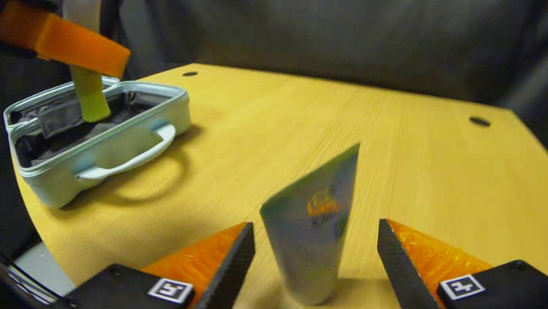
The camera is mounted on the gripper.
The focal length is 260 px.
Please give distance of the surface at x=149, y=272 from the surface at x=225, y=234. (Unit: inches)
2.2 in
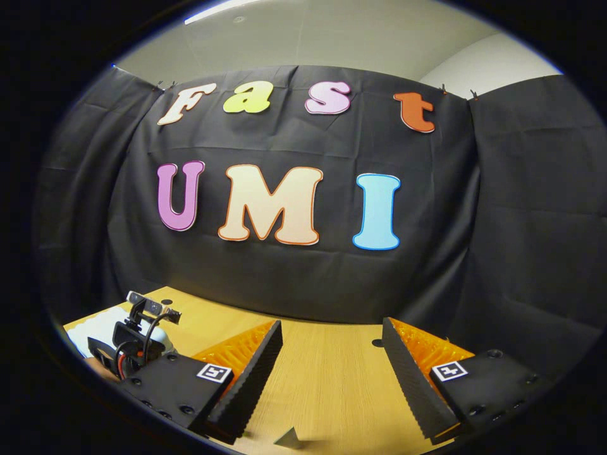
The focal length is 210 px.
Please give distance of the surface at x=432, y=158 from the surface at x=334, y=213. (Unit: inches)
19.4 in
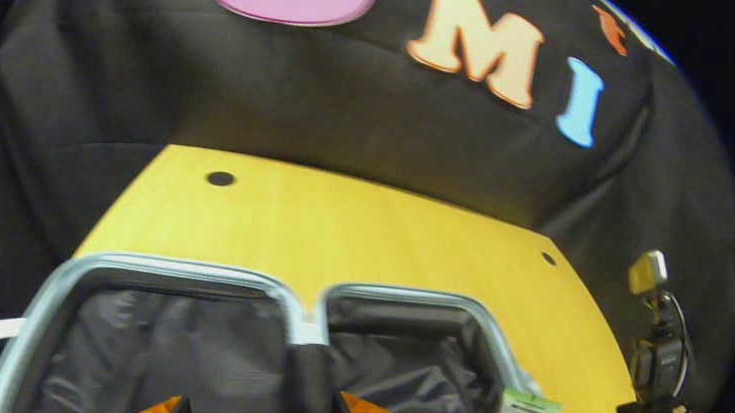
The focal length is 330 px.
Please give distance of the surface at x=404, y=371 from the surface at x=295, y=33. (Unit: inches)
23.3 in
